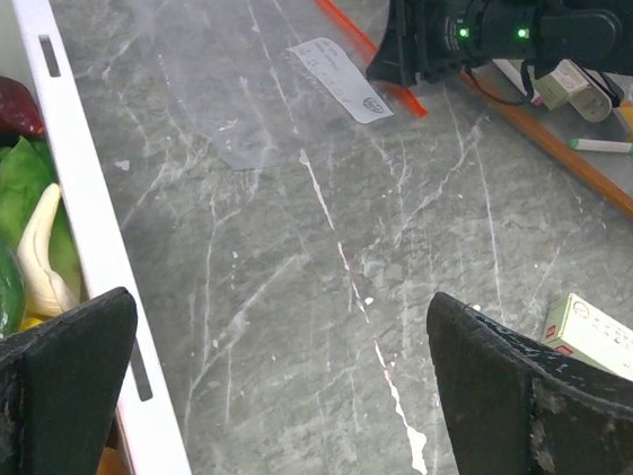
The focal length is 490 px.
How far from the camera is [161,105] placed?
49.1 centimetres

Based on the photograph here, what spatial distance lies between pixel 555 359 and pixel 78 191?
251 millimetres

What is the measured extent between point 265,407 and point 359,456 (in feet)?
0.273

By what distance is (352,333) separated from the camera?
0.430 meters

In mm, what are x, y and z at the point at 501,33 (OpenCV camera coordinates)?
(158, -175, 421)

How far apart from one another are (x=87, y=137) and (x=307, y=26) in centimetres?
40.6

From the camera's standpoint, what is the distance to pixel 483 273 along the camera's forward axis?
1.645 feet

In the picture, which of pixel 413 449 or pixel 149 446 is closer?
pixel 149 446

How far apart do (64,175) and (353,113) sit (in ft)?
1.178

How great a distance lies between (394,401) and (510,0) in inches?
13.77

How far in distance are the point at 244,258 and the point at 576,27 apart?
0.320m

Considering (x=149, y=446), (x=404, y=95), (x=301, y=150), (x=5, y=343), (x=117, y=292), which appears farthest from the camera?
(x=404, y=95)

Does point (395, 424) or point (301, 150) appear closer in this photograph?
point (395, 424)

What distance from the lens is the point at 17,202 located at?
11.74 inches

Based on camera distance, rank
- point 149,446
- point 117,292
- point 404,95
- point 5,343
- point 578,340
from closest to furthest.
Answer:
point 5,343 < point 117,292 < point 149,446 < point 578,340 < point 404,95

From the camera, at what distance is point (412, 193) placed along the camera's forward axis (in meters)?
0.527

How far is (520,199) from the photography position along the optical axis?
0.567 m

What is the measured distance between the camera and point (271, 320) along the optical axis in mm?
416

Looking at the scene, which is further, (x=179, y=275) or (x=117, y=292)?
(x=179, y=275)

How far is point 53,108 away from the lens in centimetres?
28.5

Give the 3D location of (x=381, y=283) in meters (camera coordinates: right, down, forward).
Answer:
(0.061, 0.044, 0.463)

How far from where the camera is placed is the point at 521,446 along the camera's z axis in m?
0.086

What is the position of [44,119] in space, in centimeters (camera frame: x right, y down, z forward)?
(-16.2, -7.1, 28.4)
